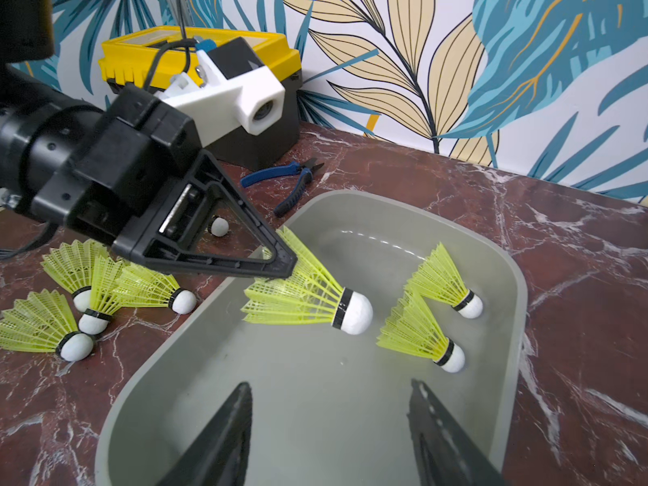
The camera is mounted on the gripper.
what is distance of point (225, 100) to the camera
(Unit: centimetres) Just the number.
17.1
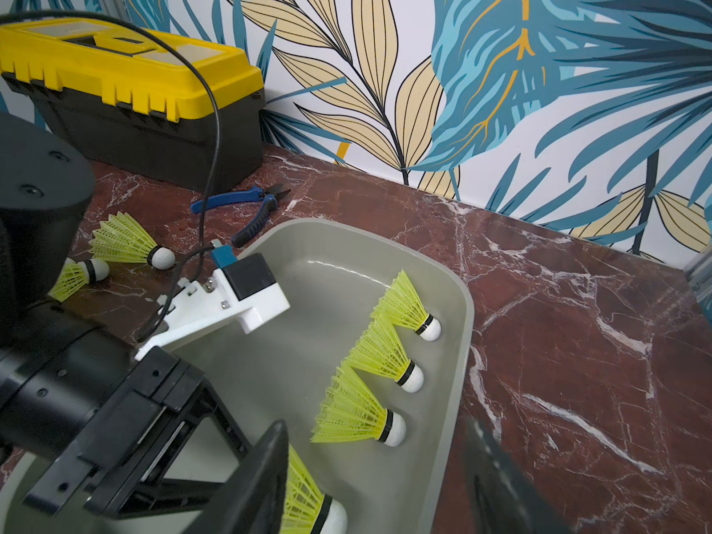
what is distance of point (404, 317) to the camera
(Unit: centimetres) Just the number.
33.5
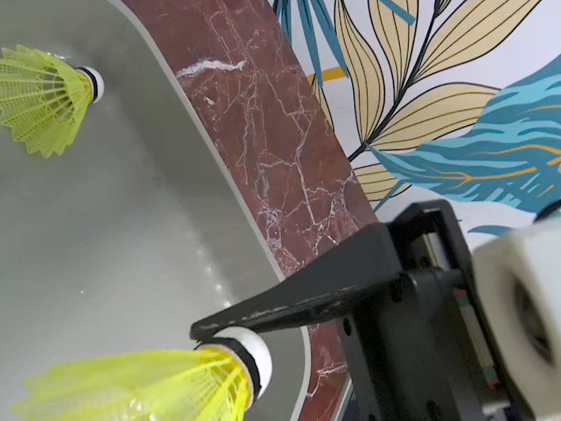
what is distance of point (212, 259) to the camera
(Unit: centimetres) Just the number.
37.1
